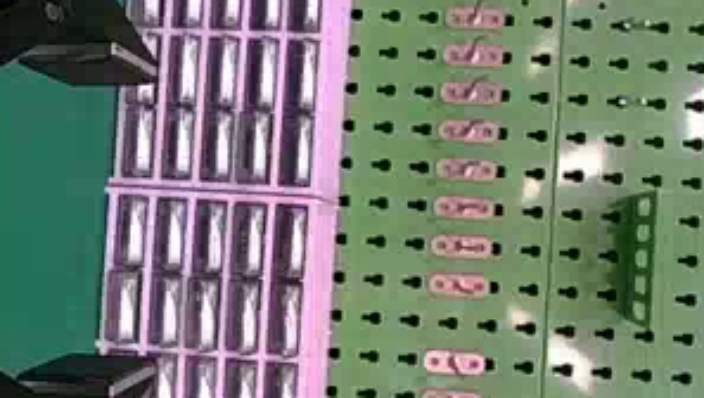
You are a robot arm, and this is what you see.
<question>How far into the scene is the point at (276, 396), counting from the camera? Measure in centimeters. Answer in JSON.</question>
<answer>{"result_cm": 51.5}</answer>
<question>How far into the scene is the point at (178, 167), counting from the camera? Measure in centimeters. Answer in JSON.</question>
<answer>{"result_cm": 53.8}</answer>
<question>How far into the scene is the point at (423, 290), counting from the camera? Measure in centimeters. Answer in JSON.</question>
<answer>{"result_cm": 65.1}</answer>
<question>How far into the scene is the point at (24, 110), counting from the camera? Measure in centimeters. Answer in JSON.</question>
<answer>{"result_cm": 43.2}</answer>
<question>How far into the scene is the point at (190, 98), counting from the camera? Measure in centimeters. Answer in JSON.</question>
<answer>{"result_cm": 54.3}</answer>
